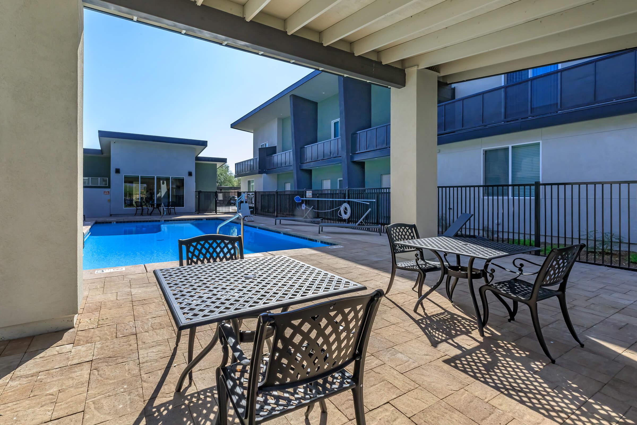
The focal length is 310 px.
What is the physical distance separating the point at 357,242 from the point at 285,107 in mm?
13368

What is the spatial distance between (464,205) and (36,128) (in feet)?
32.4

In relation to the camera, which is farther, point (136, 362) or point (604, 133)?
point (604, 133)

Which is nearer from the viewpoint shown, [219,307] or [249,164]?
[219,307]

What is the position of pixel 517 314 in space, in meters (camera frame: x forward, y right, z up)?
(3.21, 2.04, -1.05)

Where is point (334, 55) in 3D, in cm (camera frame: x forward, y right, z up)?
(480, 25, 240)

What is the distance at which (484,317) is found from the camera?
2.88 m

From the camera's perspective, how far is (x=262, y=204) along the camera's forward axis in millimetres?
18812

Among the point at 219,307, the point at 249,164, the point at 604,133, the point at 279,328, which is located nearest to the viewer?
the point at 279,328

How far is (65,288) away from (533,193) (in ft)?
31.8

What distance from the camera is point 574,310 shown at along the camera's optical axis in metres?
3.32

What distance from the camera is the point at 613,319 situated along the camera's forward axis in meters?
3.08

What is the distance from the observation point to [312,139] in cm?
1784

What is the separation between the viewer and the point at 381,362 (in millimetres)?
2254

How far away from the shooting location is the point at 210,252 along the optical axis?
9.24ft

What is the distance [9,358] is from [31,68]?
7.44 ft

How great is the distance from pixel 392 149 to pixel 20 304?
216 inches

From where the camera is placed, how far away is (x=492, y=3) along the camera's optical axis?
3.63m

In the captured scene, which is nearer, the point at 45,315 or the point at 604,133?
the point at 45,315

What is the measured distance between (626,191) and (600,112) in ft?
5.98

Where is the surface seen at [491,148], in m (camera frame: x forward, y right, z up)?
(9.21, 5.10, 1.87)

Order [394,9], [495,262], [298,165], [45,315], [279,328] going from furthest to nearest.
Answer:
[298,165]
[495,262]
[394,9]
[45,315]
[279,328]

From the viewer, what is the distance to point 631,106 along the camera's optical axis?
6.44 meters
